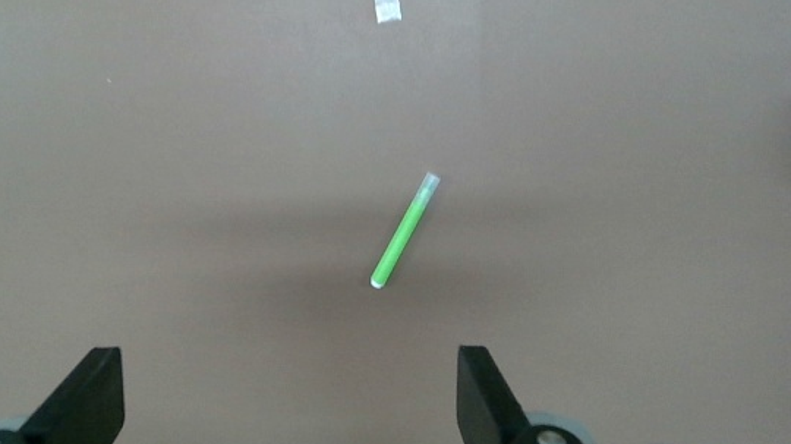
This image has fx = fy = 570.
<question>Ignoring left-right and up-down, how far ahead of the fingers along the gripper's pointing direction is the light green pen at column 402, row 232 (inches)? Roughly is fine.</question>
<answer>~16 in.</answer>
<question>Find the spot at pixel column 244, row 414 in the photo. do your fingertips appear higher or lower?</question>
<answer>Higher.</answer>
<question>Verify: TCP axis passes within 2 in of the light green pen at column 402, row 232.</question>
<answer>No.</answer>
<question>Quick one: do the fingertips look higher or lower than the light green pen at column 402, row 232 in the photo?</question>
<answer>Lower.</answer>
